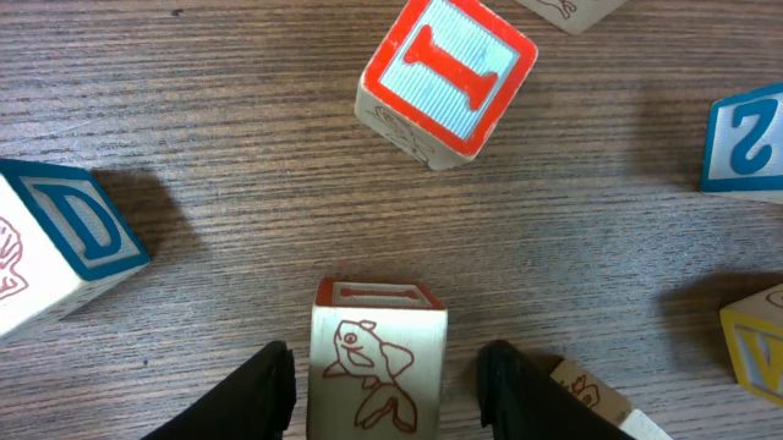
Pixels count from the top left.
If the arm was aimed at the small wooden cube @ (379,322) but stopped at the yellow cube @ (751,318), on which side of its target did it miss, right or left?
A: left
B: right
B
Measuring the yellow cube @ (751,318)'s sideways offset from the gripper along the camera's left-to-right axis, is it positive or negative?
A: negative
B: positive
B
